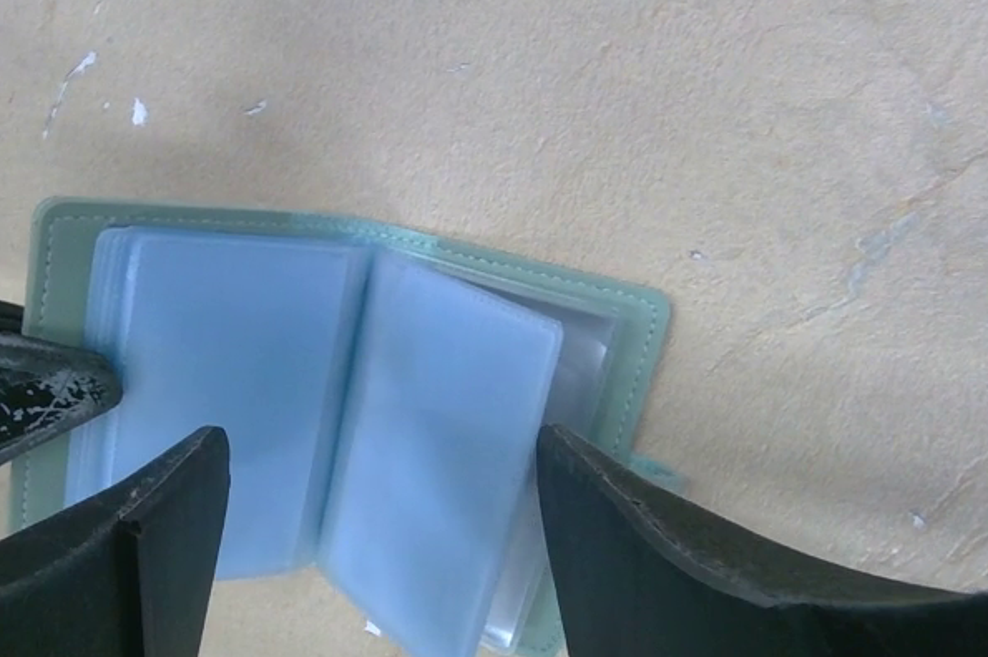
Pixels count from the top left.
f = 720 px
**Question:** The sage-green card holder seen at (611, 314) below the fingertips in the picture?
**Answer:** no

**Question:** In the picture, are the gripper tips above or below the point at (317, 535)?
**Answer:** above

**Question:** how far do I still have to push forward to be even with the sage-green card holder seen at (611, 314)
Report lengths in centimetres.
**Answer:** around 3.7 centimetres

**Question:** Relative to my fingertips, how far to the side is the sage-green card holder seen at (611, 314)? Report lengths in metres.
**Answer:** right: 0.055 metres

